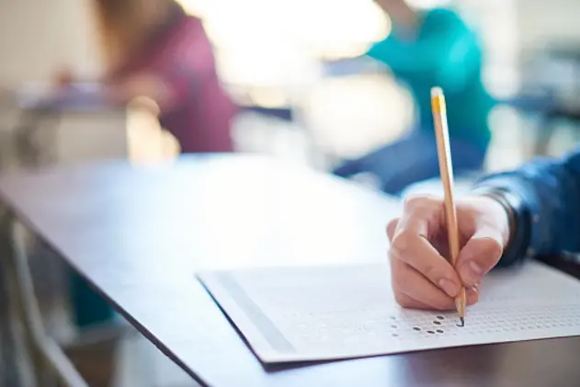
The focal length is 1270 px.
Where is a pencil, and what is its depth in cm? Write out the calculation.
Position in the image: (448, 185)
Edges: (437, 87), (462, 324)
Span in pixels = √((462 − 437)² + (324 − 87)²) = 238 px
True span ≈ 17.5 cm
Depth = focal length × true span / span in pixels = 1270 × 17.5 / 238 = 93.4 cm
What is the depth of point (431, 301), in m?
0.921
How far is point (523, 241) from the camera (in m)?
1.067
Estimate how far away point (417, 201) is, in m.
0.993
